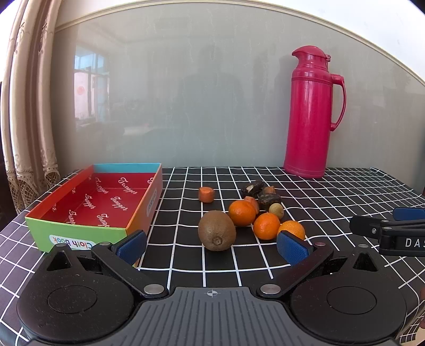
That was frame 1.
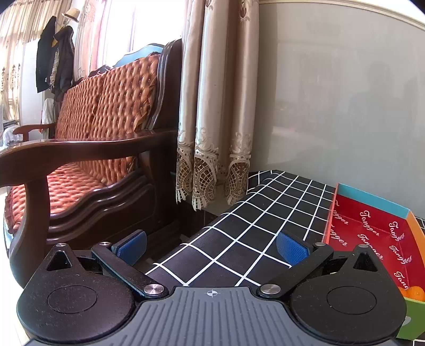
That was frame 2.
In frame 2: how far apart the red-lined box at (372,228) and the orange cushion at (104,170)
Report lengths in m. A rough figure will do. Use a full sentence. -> The red-lined box at (372,228) and the orange cushion at (104,170) are 0.87 meters apart.
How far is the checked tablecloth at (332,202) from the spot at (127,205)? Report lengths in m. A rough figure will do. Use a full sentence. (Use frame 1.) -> A string stretched from the checked tablecloth at (332,202) to the spot at (127,205) would measure 0.42 meters.
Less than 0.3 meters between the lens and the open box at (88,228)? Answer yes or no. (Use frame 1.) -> Yes.
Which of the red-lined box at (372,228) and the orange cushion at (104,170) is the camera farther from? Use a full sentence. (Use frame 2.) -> Comparing how far the red-lined box at (372,228) and the orange cushion at (104,170) are from the camera, the farther is the orange cushion.
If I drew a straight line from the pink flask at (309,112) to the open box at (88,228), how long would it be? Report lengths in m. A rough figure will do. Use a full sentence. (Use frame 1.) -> The vector from the pink flask at (309,112) to the open box at (88,228) has a length of 0.54 meters.
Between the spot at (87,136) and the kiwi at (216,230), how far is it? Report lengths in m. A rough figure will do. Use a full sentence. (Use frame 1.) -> The 3D distance between the kiwi at (216,230) and the spot at (87,136) comes to 0.57 meters.
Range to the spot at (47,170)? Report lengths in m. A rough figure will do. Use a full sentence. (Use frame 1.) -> The distance between the lens and the spot at (47,170) is 0.49 meters.
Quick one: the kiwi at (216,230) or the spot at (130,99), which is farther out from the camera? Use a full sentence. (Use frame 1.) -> Measured from the camera, the farther of the spot at (130,99) and the kiwi at (216,230) is the spot at (130,99).
